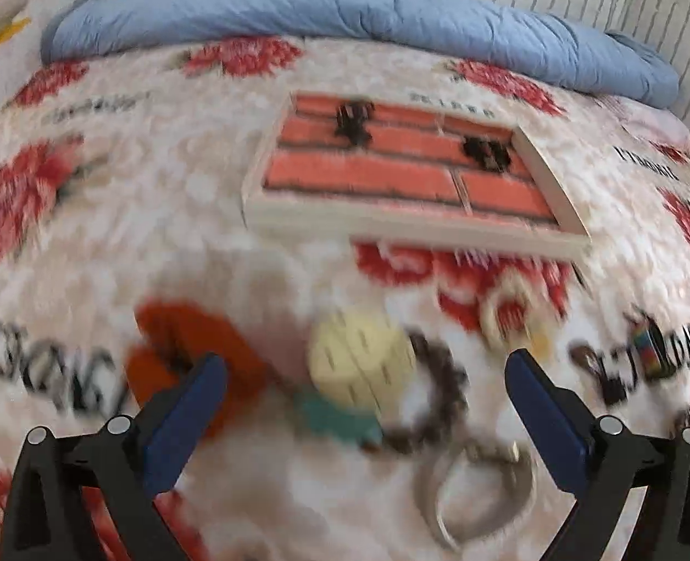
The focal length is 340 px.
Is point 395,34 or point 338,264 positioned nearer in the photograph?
point 338,264

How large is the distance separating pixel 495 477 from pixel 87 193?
0.45 m

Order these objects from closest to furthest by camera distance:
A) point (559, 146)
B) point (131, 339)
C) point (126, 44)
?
point (131, 339), point (559, 146), point (126, 44)

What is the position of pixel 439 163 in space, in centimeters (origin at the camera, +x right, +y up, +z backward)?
(10.9, 13.5, -36.8)

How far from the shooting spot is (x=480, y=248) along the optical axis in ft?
0.94

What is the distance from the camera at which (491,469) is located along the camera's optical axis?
0.18m

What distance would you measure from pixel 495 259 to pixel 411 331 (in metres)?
0.12

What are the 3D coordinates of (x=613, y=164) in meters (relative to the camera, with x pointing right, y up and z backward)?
(0.497, 0.208, -0.456)

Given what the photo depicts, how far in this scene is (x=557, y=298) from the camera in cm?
27.4

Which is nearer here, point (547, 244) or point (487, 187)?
point (547, 244)

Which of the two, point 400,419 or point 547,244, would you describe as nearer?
point 400,419

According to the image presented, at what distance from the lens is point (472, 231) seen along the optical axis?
0.27m

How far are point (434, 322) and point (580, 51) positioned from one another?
37.65 inches

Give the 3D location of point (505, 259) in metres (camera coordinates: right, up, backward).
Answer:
(0.151, 0.019, -0.296)

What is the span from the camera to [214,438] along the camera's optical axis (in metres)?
0.18

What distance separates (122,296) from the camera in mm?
226

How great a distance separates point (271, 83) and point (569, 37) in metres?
0.86

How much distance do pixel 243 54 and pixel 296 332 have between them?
597mm

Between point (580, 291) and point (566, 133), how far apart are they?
1.256ft

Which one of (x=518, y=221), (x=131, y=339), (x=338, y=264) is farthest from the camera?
(x=518, y=221)

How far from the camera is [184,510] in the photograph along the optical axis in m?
0.15

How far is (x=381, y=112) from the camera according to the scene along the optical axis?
41.5 cm

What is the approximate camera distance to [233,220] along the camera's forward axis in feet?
0.92
